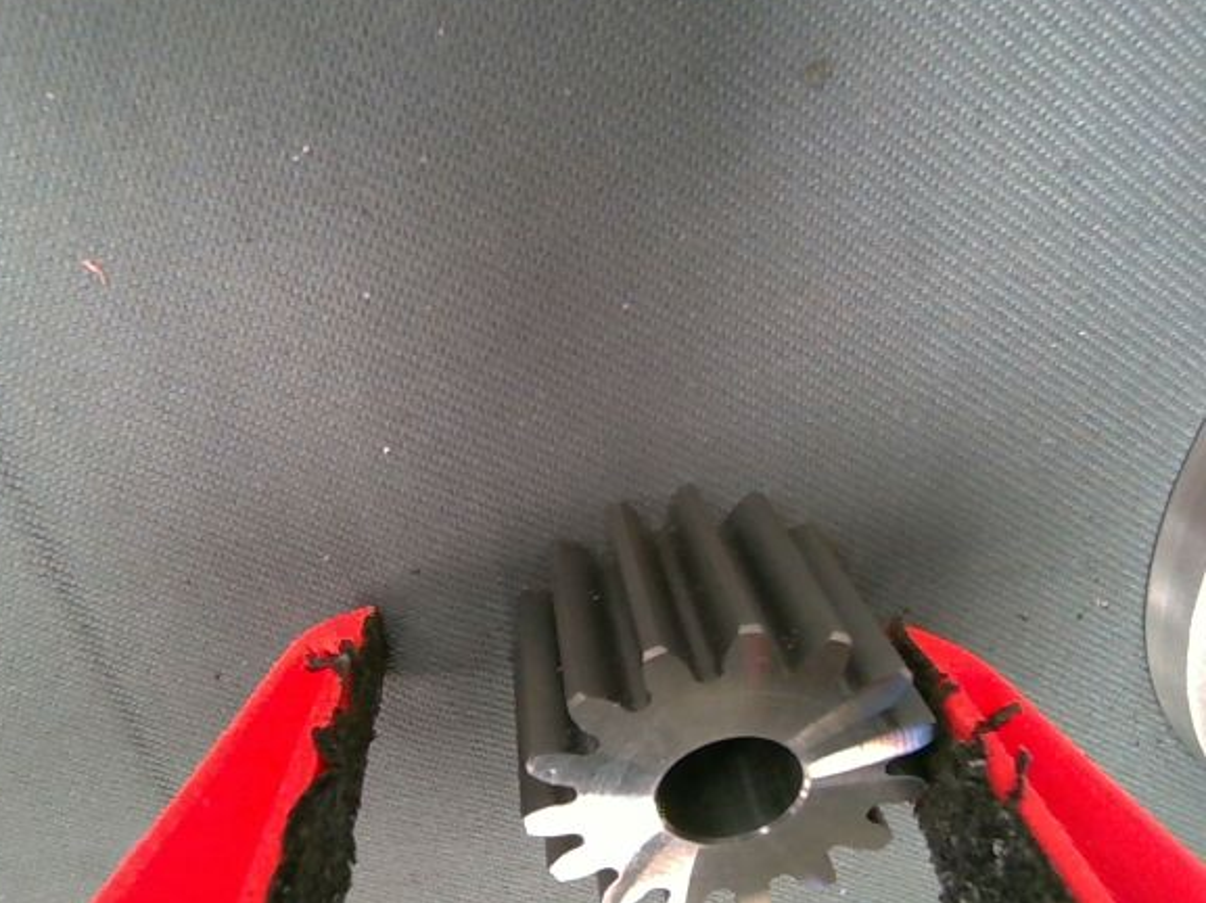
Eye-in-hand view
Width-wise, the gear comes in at 3.9 cm.
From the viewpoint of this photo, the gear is 7.4 cm away.
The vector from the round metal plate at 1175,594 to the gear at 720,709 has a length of 7.3 cm.
